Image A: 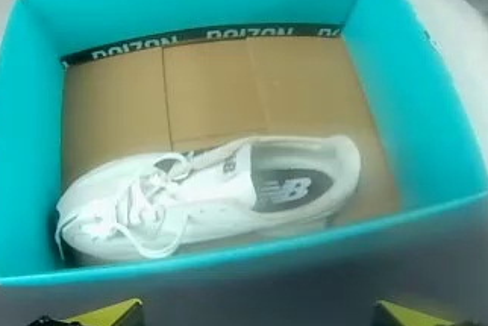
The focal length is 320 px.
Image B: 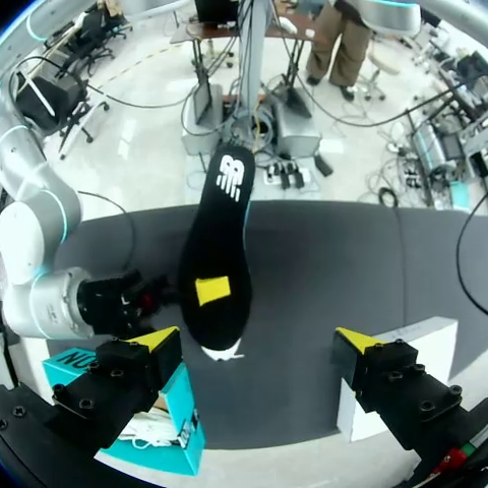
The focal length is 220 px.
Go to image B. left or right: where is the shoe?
right
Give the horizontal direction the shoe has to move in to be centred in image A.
right
